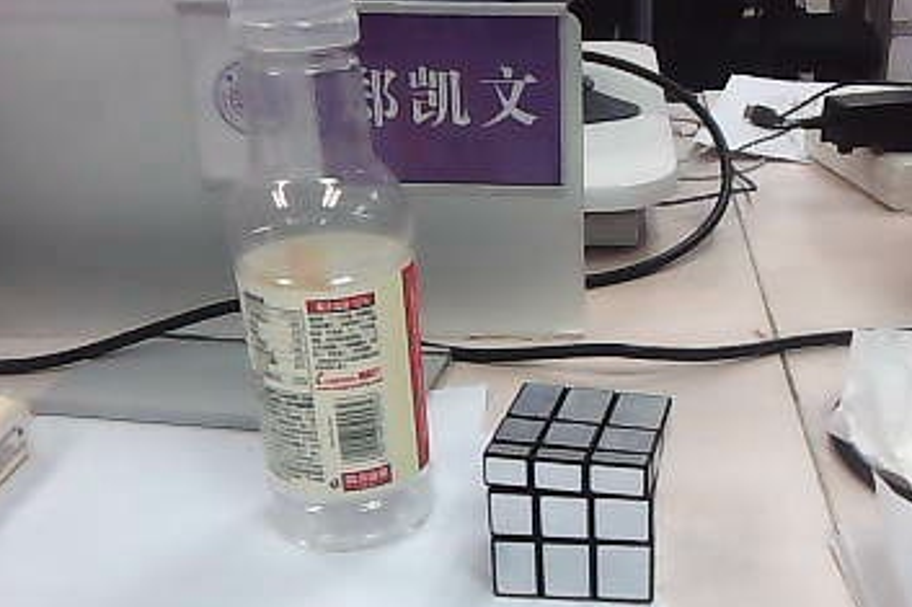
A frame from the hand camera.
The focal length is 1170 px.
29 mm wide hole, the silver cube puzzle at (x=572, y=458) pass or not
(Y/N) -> N.
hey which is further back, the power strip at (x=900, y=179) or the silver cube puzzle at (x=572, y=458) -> The power strip.
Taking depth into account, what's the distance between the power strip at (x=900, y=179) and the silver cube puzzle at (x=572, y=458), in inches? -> About 20.0 in.
